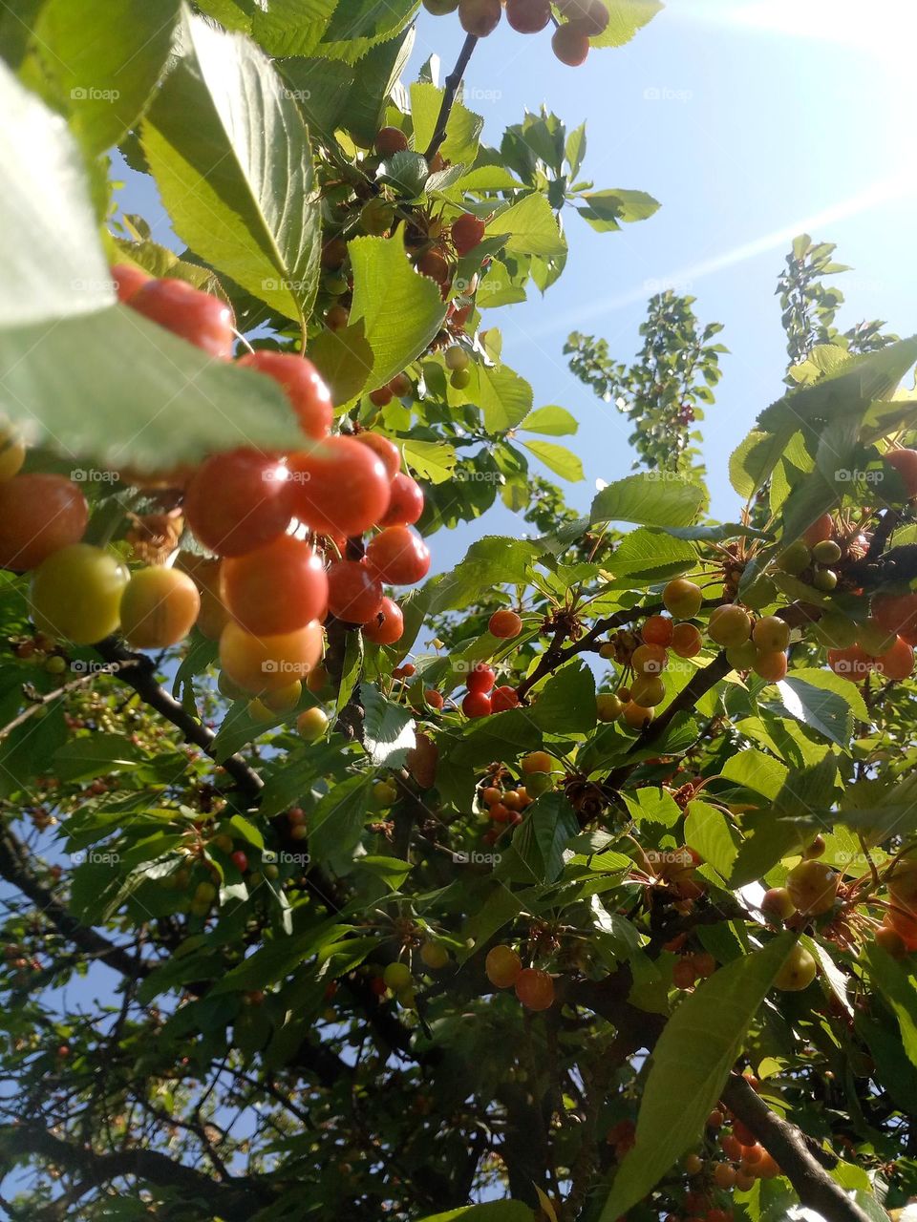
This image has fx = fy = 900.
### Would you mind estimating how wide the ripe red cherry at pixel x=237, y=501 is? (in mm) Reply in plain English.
Something like 20 mm.

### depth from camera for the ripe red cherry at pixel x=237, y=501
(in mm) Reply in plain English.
The camera is 165 mm from the ripe red cherry at pixel x=237, y=501.

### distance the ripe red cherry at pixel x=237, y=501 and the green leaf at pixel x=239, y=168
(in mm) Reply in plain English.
Straight line: 78 mm.

